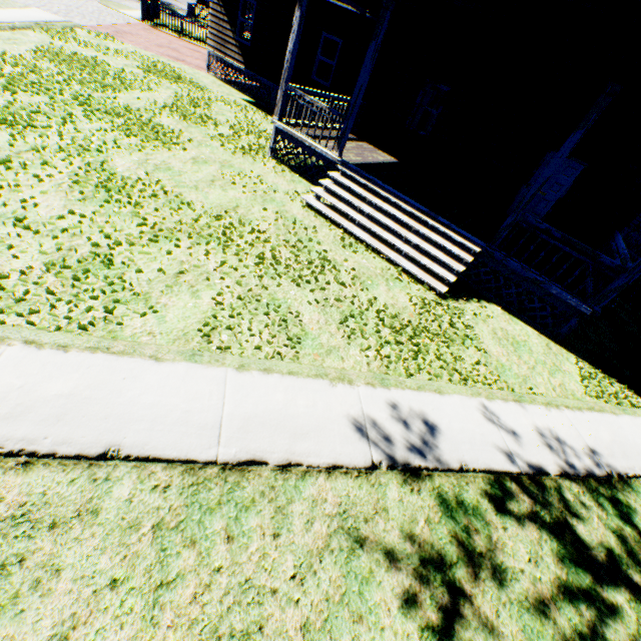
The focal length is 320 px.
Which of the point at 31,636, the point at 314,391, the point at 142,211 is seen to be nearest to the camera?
the point at 31,636

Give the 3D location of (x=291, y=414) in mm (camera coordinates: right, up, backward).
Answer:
(-343, -1125, -3852)

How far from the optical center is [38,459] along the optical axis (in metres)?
2.73

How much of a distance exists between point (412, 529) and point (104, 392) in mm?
3491

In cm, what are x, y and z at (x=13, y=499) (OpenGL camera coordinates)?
(-239, -139, -250)

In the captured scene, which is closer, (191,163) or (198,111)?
(191,163)

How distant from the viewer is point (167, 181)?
7.19 metres

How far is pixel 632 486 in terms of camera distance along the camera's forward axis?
15.9ft

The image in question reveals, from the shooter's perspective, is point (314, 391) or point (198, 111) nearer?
point (314, 391)

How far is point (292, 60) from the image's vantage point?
911 cm

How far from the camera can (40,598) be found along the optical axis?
7.16ft

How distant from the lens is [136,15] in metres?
23.5

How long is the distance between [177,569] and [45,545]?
970 mm

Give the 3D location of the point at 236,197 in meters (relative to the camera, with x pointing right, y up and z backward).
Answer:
(-2.02, 2.96, -7.73)

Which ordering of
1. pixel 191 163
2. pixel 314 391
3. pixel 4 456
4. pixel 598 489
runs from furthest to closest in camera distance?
pixel 191 163 > pixel 598 489 > pixel 314 391 > pixel 4 456

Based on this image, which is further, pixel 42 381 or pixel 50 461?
pixel 42 381

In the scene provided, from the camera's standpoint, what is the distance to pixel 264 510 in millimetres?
3012

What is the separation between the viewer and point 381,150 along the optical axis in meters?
12.5

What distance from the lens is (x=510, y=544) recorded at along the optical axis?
11.7ft

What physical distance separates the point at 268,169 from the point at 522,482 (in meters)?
9.77

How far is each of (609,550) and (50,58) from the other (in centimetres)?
1801

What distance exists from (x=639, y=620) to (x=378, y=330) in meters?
4.46

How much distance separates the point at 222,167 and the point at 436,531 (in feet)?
30.4
